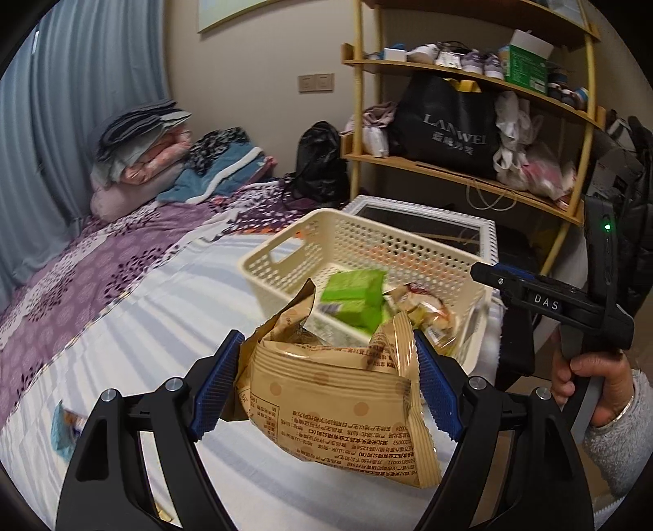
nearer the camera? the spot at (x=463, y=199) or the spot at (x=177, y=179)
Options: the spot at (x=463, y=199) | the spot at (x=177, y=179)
the spot at (x=463, y=199)
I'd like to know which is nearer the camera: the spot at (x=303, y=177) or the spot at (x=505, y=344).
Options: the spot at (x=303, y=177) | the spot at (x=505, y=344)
the spot at (x=505, y=344)
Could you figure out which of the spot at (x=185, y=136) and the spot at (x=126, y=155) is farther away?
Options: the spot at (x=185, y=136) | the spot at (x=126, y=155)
the spot at (x=185, y=136)
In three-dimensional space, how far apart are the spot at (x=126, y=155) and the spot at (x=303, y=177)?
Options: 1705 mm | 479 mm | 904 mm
904 mm
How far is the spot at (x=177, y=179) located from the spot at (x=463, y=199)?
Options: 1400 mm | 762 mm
1400 mm
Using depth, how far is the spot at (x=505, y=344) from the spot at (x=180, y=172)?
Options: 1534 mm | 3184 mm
1534 mm
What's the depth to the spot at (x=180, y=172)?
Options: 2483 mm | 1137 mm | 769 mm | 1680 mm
1137 mm
